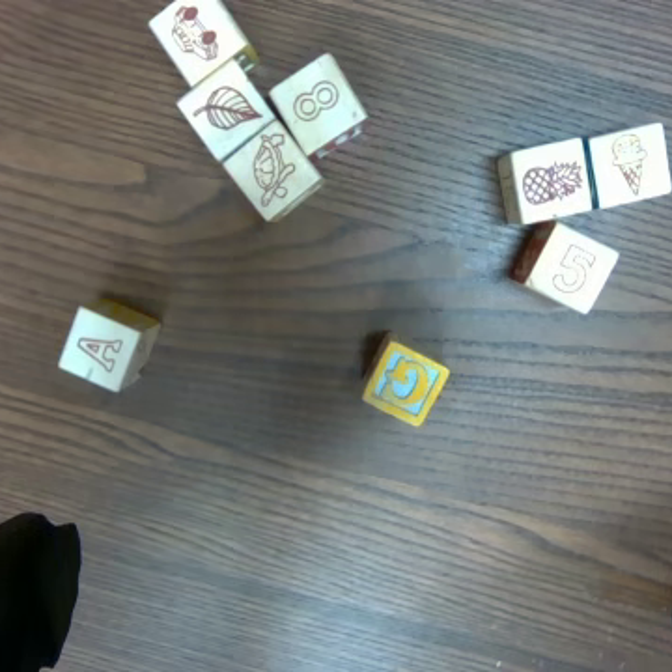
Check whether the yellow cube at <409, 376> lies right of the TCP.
yes
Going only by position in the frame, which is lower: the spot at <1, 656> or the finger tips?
the spot at <1, 656>
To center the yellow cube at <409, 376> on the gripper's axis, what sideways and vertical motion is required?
2.4cm right and 5.9cm down
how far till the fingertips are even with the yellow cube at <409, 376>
about 16.0cm
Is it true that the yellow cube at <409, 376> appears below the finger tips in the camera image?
no
